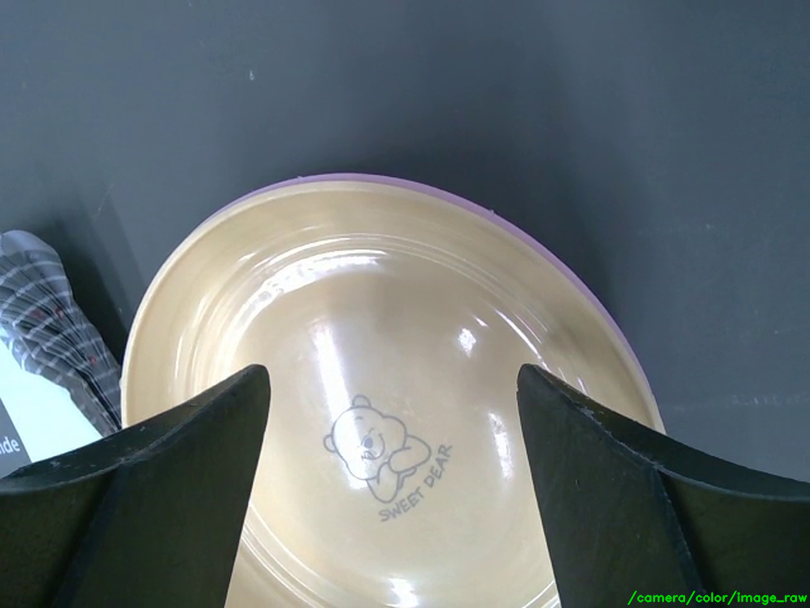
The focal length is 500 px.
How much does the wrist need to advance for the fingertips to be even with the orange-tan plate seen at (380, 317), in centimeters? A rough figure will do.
about 3 centimetres
